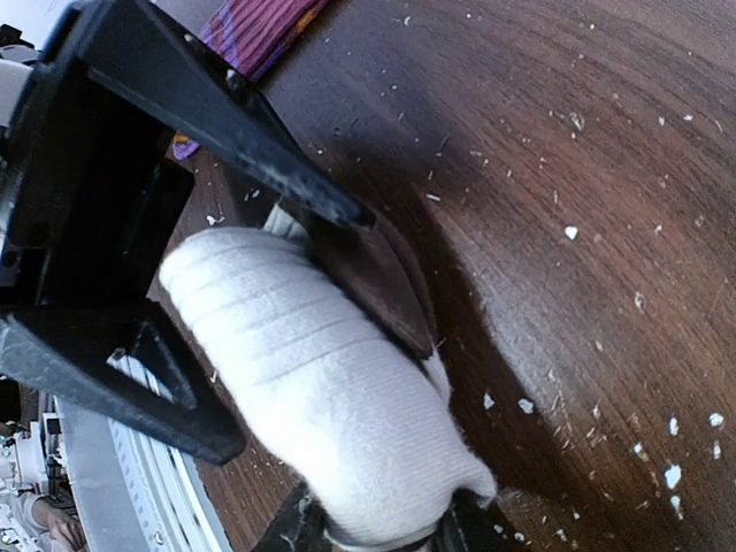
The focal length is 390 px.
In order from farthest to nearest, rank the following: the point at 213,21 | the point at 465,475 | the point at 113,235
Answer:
the point at 213,21, the point at 113,235, the point at 465,475

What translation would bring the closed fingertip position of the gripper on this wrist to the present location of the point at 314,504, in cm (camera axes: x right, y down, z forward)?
(-1.4, -0.6, -1.9)

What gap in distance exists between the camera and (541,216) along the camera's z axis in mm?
87

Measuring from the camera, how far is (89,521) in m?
0.38

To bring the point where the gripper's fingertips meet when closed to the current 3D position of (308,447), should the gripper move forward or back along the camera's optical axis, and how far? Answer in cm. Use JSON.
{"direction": "back", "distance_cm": 2.3}

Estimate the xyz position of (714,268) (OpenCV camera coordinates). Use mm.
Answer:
(72, -1, 61)

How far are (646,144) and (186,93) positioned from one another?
0.332ft

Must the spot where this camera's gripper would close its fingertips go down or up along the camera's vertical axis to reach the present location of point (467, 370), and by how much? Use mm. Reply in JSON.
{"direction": "up", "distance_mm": 30}

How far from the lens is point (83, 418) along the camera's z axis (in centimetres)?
34.1

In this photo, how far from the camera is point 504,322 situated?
0.09 meters

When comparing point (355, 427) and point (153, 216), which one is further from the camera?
point (153, 216)

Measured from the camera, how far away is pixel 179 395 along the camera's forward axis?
0.10 meters

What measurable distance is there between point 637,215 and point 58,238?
0.15 metres

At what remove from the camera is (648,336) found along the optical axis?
6.9cm

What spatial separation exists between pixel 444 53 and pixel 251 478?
175 mm

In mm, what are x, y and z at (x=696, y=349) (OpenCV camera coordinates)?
(68, 16, 62)

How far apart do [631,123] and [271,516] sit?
0.18 m

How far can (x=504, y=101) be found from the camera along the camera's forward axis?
0.09 m

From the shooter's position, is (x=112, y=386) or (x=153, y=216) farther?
(x=153, y=216)

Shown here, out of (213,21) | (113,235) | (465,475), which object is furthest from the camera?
(213,21)

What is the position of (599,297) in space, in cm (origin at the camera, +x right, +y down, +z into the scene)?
(5.0, 0.5, 7.6)

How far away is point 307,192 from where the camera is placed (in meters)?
0.07

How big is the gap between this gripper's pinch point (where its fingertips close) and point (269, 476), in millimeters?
67

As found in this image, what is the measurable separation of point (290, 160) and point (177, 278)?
3.6 centimetres

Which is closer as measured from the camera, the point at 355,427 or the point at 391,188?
the point at 355,427

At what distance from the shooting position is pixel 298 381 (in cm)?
7.3

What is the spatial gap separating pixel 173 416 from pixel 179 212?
7.7 cm
